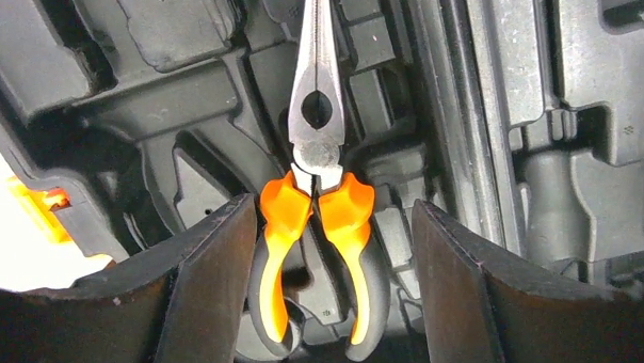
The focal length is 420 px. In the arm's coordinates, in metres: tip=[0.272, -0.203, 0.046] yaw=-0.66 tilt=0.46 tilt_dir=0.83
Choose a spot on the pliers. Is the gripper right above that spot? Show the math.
Pliers: pixel (318, 137)
Where the gripper would land: (332, 205)
Error right in the picture: about -0.005 m
Error up in the picture: about 0.028 m
Picture right, in the arm's axes = (cos(yaw), sin(yaw)) = (cos(-0.66), sin(-0.66)) = (0.790, -0.613)
Picture up, in the arm's axes = (-sin(yaw), cos(yaw)) = (0.613, 0.790)
Move = error right * picture right + error up * picture up = -0.005 * (0.790, -0.613) + 0.028 * (0.613, 0.790) = (0.013, 0.025) m
New position = tip + move = (0.272, -0.203) + (0.013, 0.025) = (0.285, -0.178) m
Distance to move = sqrt(0.013^2 + 0.025^2) = 0.028 m
Lined up (within 0.02 m)? 0.028 >= 0.02, so no
